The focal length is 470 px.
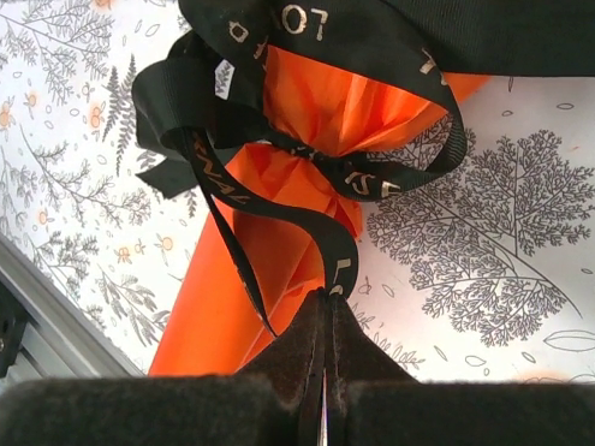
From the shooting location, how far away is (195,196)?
0.286 m

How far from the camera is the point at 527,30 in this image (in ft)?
0.479

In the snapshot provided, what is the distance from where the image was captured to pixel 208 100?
172mm

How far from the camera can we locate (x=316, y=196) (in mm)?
189

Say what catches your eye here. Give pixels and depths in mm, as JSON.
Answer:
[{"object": "knotted black ribbon", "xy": [343, 29], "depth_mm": 163}]

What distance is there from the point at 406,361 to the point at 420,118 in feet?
0.365

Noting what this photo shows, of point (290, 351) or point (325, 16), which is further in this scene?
point (325, 16)

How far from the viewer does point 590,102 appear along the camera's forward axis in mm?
172

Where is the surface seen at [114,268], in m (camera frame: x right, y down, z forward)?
(-0.124, 0.031, 0.329)

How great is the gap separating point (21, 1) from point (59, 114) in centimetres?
10.0

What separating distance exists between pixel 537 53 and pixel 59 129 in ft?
1.072

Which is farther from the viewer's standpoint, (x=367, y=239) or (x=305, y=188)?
(x=367, y=239)

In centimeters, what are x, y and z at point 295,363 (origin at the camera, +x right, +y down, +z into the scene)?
(0.0, 2.6, 8.8)

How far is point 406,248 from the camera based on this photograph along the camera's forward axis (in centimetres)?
21.4

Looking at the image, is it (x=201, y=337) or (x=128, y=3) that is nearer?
(x=201, y=337)

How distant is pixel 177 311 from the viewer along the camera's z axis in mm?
196

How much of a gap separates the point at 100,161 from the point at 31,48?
4.69 inches

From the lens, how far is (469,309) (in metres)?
0.198
